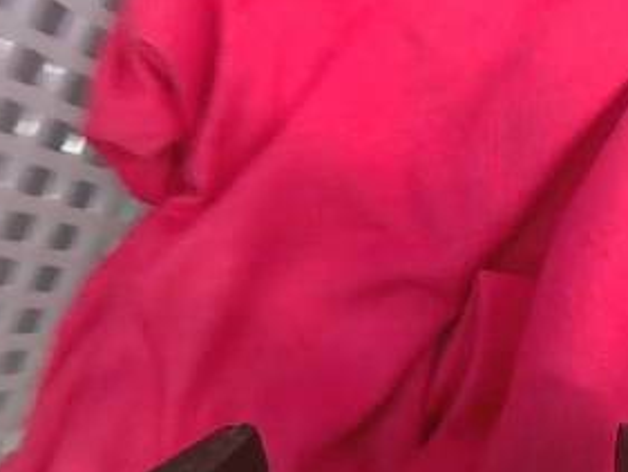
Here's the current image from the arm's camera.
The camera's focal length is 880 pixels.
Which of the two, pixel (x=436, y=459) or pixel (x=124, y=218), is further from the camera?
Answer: I think pixel (x=124, y=218).
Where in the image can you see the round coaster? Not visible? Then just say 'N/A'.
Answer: N/A
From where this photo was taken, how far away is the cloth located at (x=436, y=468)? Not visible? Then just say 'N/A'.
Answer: About 7 inches.
